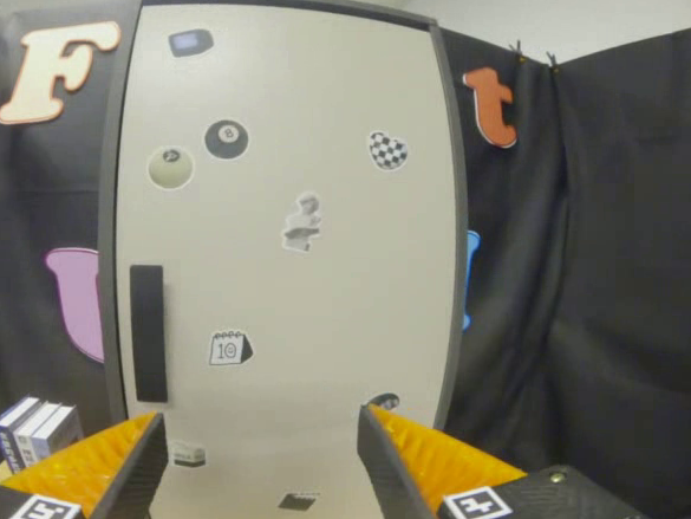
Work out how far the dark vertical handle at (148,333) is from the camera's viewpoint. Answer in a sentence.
In camera coordinates, the dark vertical handle at (148,333) has a depth of 27.2 centimeters.
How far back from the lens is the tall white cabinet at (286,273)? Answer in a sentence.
The tall white cabinet at (286,273) appears at a camera distance of 32.1 centimeters.
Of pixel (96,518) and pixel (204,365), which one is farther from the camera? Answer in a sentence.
Between pixel (204,365) and pixel (96,518), the greater distance from the camera belongs to pixel (204,365).
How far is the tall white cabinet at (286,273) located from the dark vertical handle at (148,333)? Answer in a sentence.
Between the tall white cabinet at (286,273) and the dark vertical handle at (148,333), the distance is 12.8 centimeters.
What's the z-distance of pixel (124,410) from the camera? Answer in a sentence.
In camera coordinates, pixel (124,410) has a depth of 26.7 centimeters.
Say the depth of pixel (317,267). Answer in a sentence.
In this image, the depth of pixel (317,267) is roughly 33.0 centimeters.
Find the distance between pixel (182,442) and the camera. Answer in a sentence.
In this image, the depth of pixel (182,442) is roughly 29.2 centimeters.
